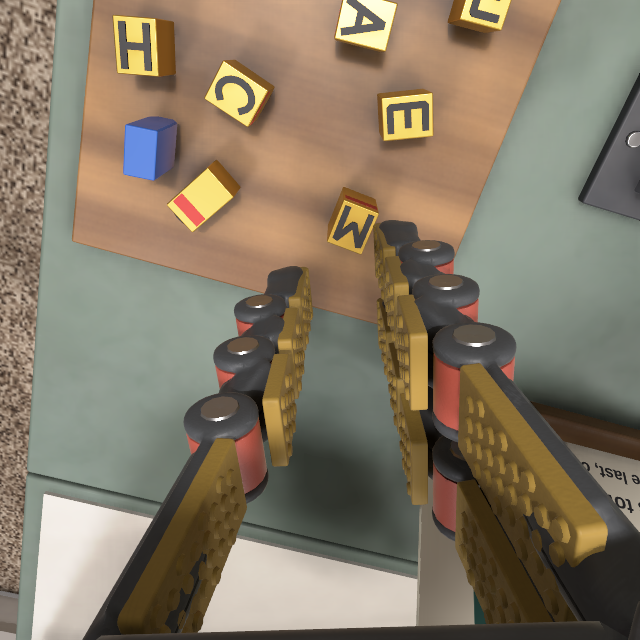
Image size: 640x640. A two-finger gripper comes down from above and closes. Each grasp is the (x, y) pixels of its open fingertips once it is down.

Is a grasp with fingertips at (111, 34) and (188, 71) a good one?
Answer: Yes

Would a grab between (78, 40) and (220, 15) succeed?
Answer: Yes

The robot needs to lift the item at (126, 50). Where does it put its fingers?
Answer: [[105, 43], [197, 48]]

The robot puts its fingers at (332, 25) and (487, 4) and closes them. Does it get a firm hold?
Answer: No

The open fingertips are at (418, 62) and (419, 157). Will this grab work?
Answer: Yes

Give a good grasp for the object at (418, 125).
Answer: [[354, 115], [450, 110]]

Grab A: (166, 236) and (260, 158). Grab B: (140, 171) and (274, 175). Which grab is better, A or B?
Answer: A

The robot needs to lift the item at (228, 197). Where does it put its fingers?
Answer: [[169, 221], [247, 162]]

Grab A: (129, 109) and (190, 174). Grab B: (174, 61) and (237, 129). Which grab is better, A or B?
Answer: A

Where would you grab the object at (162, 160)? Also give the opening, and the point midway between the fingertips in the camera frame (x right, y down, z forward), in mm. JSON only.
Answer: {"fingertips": [[121, 134], [198, 151]], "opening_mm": 37, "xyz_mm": [-76, -84, 264]}

